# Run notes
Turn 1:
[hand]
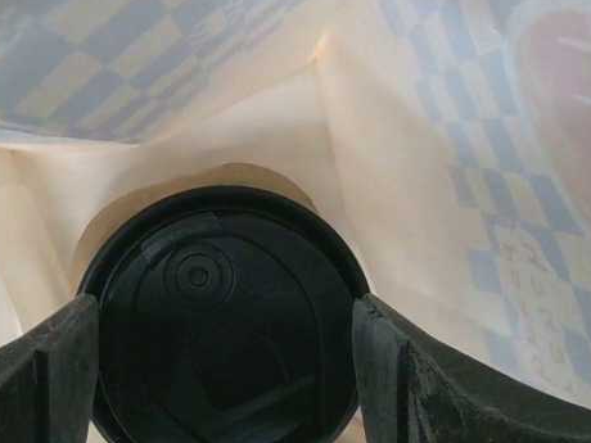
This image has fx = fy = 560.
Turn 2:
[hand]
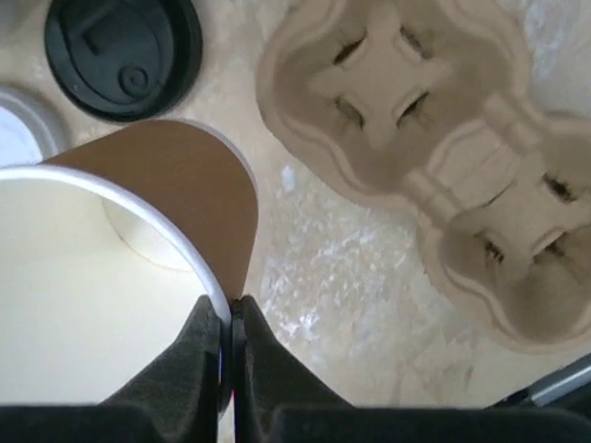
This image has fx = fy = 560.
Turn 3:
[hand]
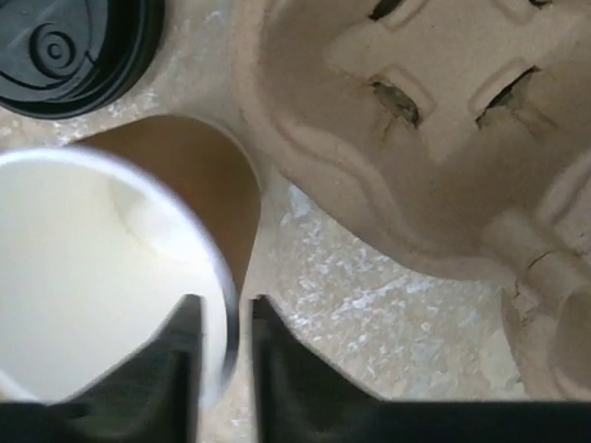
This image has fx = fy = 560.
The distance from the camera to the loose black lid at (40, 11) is 183 millimetres.
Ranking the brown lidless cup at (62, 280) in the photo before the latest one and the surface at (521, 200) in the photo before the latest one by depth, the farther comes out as the surface at (521, 200) in the photo before the latest one.
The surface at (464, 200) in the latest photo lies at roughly 169 millimetres from the camera.
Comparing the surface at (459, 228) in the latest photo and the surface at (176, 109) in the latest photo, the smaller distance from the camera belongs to the surface at (459, 228) in the latest photo.
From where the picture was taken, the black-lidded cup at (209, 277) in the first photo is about 145 millimetres away.
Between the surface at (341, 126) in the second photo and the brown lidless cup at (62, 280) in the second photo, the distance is 163 millimetres.
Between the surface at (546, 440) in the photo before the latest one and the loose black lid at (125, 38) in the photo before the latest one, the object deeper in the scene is the loose black lid at (125, 38) in the photo before the latest one.
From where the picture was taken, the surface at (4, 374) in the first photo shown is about 84 millimetres away.
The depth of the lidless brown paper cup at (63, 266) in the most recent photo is 184 millimetres.
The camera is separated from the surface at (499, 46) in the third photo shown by 174 millimetres.
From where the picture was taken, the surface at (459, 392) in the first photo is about 84 millimetres away.
